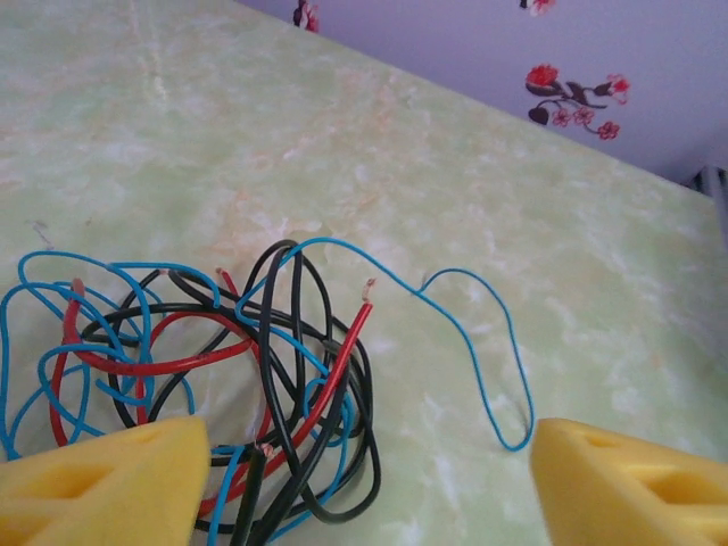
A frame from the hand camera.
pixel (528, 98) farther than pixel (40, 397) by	313 millimeters.
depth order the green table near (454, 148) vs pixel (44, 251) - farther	The green table near (454, 148).
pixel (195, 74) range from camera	379 millimeters.
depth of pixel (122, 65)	365 millimeters.
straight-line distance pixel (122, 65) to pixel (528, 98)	407 millimeters.
